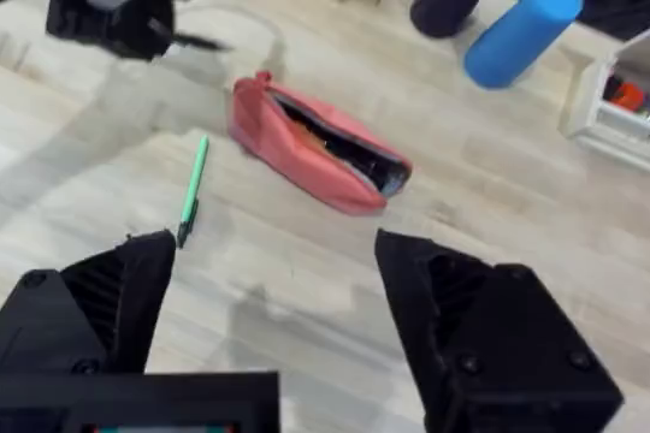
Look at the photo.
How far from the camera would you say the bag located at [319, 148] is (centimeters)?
Roughly 49.0 centimeters from the viewpoint.
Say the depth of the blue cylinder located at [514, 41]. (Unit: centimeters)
Somewhere near 52.0 centimeters.
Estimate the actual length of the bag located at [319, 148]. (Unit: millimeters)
Around 222 millimeters, longest side.
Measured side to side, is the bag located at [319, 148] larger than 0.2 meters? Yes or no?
No
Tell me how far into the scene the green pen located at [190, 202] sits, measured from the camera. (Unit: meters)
About 0.541 meters from the camera.
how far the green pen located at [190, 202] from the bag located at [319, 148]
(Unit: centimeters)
About 17.2 centimeters.
